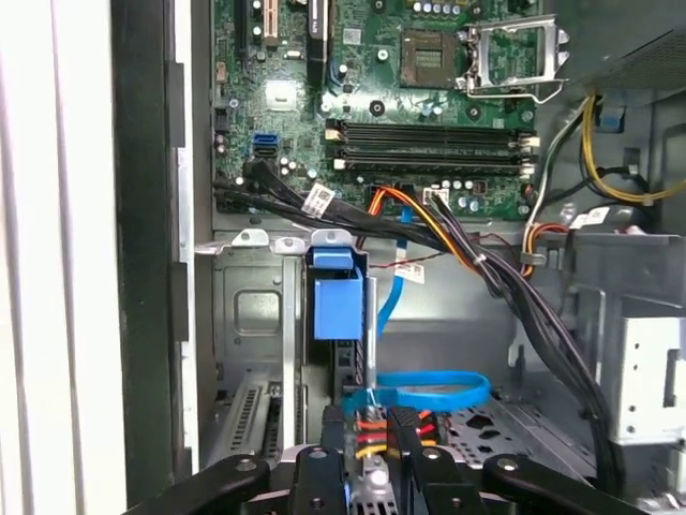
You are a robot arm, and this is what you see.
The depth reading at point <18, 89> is 31.2 centimetres.
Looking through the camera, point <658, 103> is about 34.5 centimetres away.
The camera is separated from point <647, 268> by 22.3 centimetres.
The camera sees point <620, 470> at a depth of 21.9 centimetres.
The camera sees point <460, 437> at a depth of 29.0 centimetres.
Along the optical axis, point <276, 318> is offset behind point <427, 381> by 10.8 centimetres.
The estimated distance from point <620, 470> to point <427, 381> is 10.9 centimetres.
